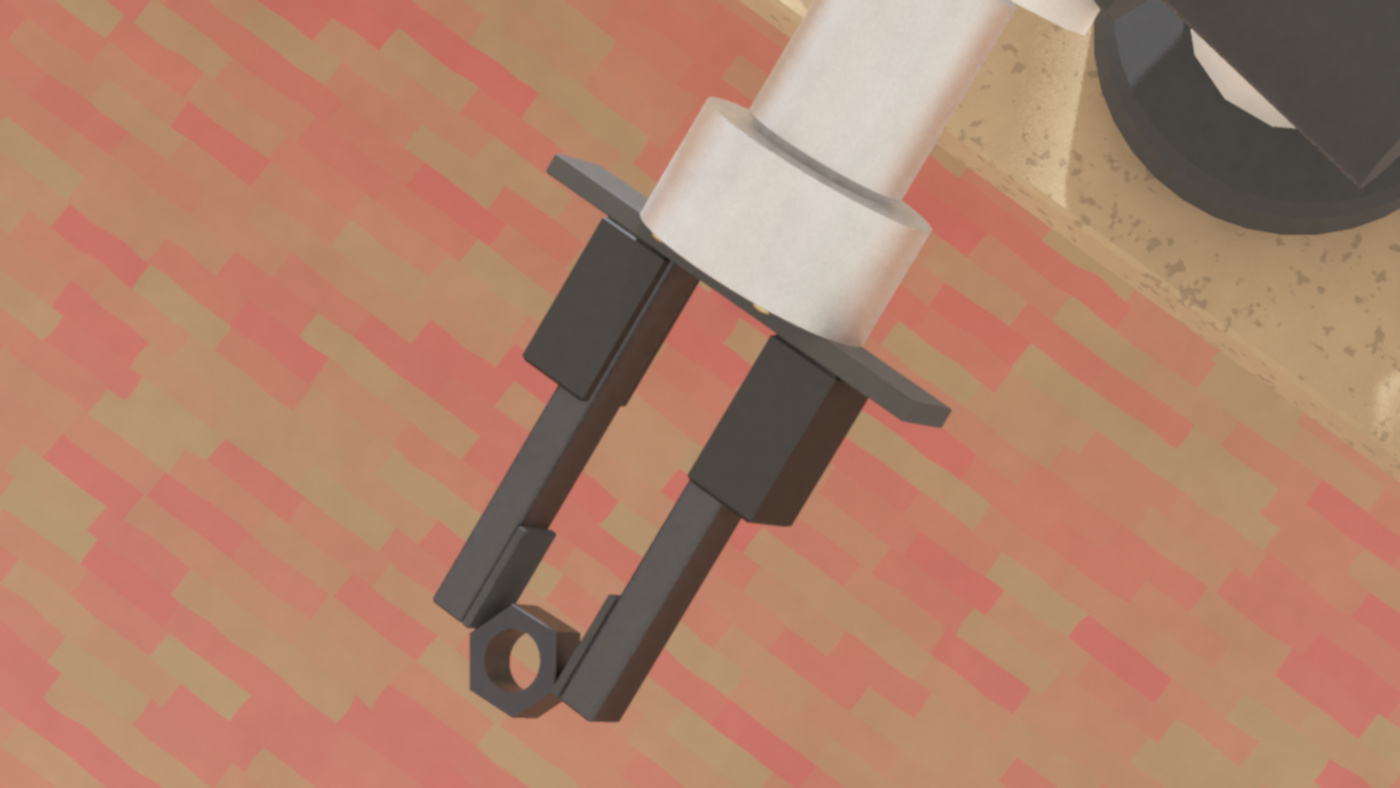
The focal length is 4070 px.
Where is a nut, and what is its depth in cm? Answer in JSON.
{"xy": [496, 659], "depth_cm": 106.4}
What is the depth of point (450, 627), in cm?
214.9
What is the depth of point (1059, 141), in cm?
139.6
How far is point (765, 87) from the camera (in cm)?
102.6
